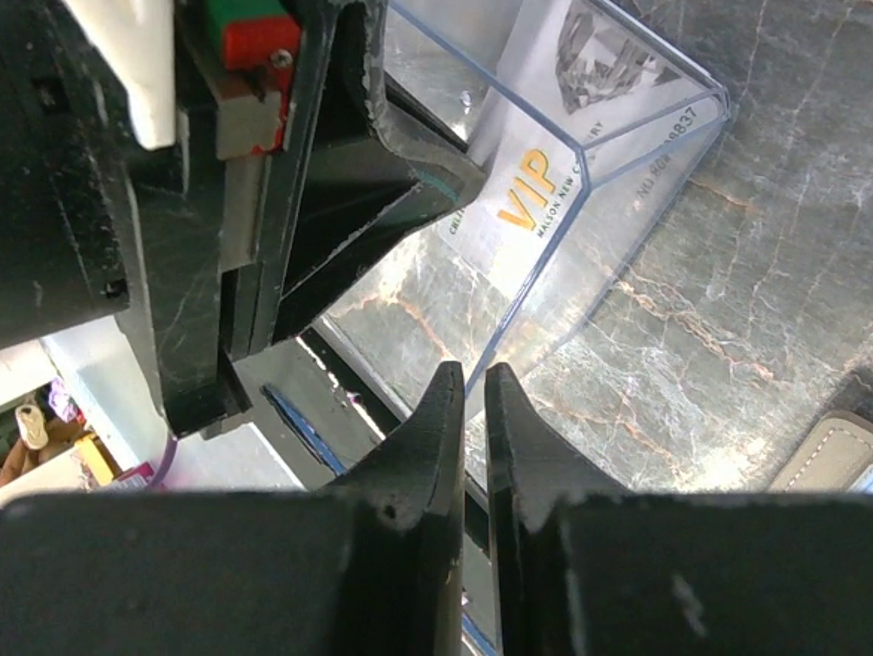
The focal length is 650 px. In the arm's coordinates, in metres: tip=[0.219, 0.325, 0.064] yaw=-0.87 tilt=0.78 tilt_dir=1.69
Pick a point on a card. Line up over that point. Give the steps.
Card: pixel (534, 179)
Where the gripper would land: (607, 287)
Offset right in the image ≈ -0.022 m
Offset up in the image ≈ 0.030 m
Image right, in the arm's axes = (cos(yaw), sin(yaw)) = (cos(-0.87), sin(-0.87)) = (0.645, -0.764)
Image up, in the arm's axes = (-sin(yaw), cos(yaw)) = (0.764, 0.645)
Move = offset right · image right + offset up · image up = -0.022 · (0.645, -0.764) + 0.030 · (0.764, 0.645) = (0.009, 0.036) m
Target = tip + move = (0.219, 0.325) + (0.009, 0.036) = (0.228, 0.361) m
Length of the move = √(0.009² + 0.036²) = 0.037 m
Lined up before the move (within 0.02 m)? 0.037 ≥ 0.02, so no
